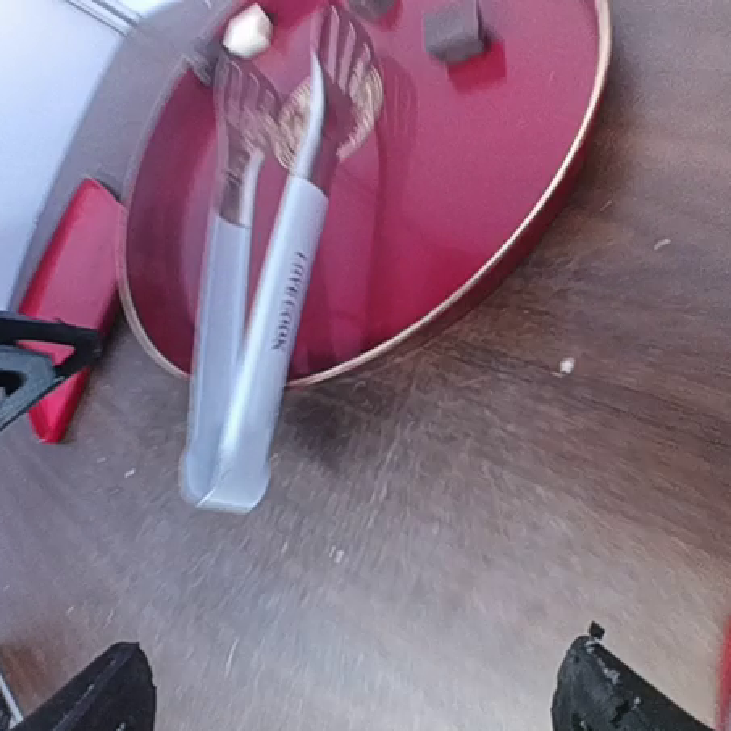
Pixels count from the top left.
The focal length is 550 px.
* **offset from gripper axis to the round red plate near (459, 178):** right by 44 mm, up by 79 mm
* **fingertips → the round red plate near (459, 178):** 185 mm
